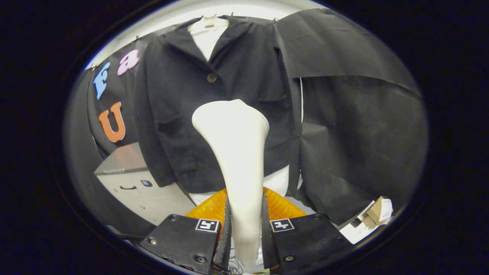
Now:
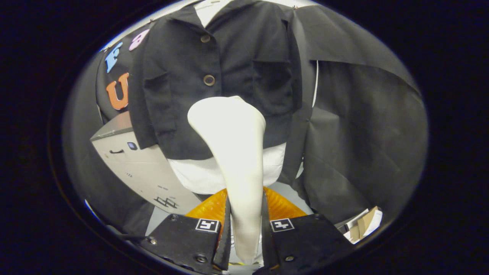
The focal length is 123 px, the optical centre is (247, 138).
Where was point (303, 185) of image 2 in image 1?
[306, 194]
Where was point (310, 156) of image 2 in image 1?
[307, 167]
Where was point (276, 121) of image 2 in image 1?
[279, 150]
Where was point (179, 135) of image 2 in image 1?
[200, 174]
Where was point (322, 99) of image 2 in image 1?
[309, 114]
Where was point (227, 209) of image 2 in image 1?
on the gripper
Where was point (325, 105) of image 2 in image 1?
[312, 119]
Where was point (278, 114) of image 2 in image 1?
[280, 144]
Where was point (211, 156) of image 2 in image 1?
hidden
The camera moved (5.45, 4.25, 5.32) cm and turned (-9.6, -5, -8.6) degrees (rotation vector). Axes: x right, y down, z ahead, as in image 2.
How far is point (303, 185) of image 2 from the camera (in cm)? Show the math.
Match in image 1: (306, 194)
Lens distortion: too large to triangulate
Estimated depth ≈ 104.6 cm
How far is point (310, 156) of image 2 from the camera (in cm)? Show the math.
Match in image 1: (307, 167)
Lens distortion: too large to triangulate
Estimated depth ≈ 88.5 cm
